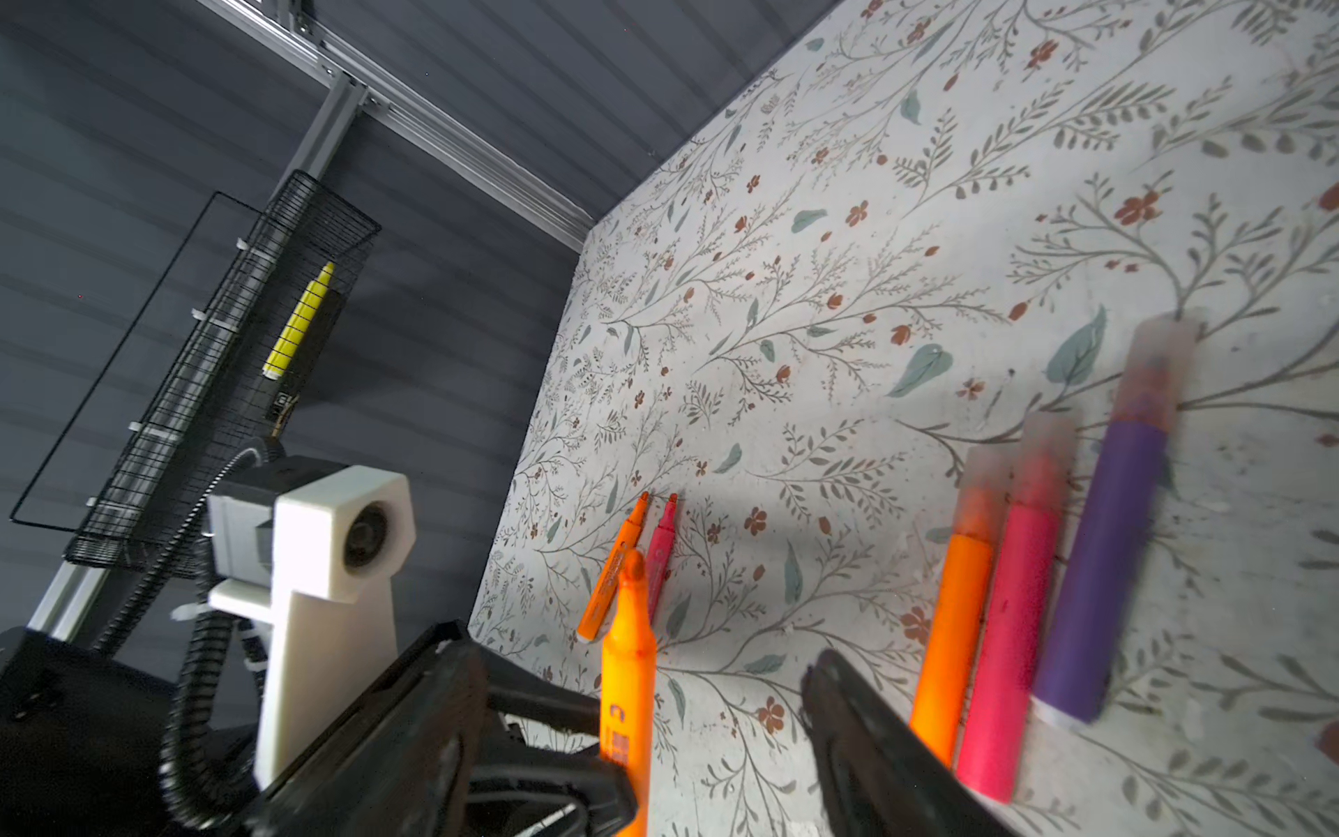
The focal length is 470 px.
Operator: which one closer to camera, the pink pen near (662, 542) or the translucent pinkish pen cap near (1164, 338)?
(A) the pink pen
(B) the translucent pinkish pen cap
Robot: (B) the translucent pinkish pen cap
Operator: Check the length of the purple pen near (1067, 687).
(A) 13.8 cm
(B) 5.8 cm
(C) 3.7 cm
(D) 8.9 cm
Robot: (A) 13.8 cm
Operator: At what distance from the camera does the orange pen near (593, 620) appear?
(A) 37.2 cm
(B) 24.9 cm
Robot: (A) 37.2 cm
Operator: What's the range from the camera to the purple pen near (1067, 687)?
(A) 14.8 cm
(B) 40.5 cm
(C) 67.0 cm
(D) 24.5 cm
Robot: (A) 14.8 cm
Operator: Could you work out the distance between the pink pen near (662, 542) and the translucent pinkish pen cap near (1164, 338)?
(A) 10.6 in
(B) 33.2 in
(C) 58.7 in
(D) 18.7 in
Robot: (A) 10.6 in
